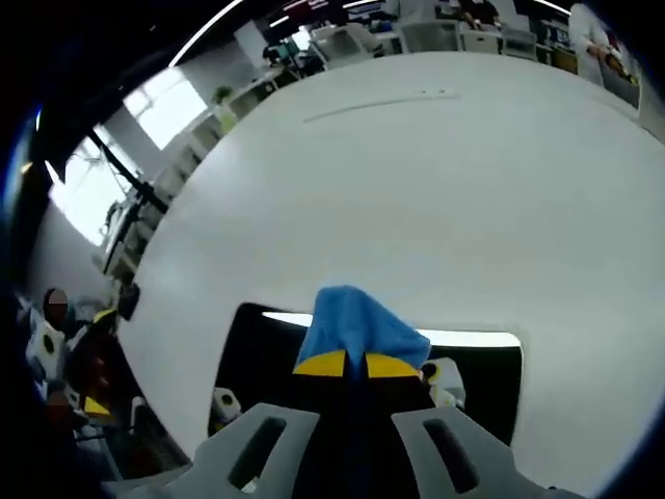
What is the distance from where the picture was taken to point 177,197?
513mm

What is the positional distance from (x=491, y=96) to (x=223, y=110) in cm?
384.9

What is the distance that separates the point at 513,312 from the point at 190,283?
13.77 inches

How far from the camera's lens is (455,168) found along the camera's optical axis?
18.6cm

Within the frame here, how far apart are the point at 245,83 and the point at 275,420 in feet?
19.542

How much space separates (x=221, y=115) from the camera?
267.1 centimetres

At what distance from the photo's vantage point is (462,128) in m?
0.216

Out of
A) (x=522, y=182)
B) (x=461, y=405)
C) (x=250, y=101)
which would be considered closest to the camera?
(x=461, y=405)

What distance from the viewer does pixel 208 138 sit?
314.9 centimetres

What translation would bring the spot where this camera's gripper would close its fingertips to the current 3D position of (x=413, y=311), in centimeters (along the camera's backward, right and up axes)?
(-0.8, 3.4, 1.8)

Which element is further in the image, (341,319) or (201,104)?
(201,104)

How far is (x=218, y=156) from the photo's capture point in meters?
0.517

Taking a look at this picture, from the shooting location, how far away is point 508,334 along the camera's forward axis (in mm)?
100

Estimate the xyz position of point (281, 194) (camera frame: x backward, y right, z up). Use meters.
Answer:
(-0.261, -0.080, 0.075)

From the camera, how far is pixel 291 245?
0.206 metres

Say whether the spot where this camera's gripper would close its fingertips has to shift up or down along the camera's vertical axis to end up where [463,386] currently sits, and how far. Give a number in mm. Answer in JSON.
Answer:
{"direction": "down", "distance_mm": 20}

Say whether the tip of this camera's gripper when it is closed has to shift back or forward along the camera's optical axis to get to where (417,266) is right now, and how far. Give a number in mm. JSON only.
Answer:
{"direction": "forward", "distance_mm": 24}

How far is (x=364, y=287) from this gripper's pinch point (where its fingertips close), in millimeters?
44

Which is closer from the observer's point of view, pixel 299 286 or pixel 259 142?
pixel 299 286

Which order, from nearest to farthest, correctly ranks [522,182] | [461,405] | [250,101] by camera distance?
[461,405], [522,182], [250,101]

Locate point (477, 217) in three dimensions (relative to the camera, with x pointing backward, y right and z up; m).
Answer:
(-0.152, 0.107, 0.030)

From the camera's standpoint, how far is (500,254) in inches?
5.14

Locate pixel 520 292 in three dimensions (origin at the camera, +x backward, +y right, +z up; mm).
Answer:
(-112, 119, -26)

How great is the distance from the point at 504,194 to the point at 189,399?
374mm

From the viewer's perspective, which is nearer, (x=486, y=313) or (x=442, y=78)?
(x=486, y=313)

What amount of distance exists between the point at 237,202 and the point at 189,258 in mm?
117

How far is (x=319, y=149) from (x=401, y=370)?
296 mm
